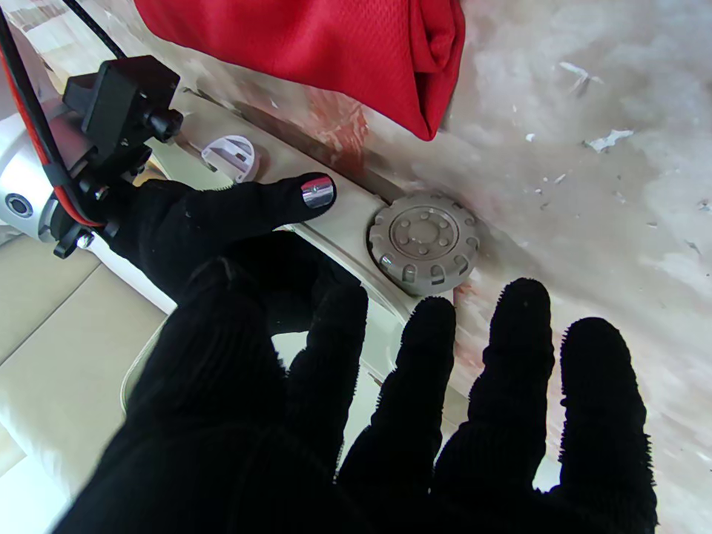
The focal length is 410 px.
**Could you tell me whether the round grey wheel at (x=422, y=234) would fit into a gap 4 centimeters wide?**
no

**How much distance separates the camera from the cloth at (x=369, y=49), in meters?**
around 0.145 meters

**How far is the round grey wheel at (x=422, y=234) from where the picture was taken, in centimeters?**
around 20.5 centimeters

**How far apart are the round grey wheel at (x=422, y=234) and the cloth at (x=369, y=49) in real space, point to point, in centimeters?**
around 9.1 centimeters

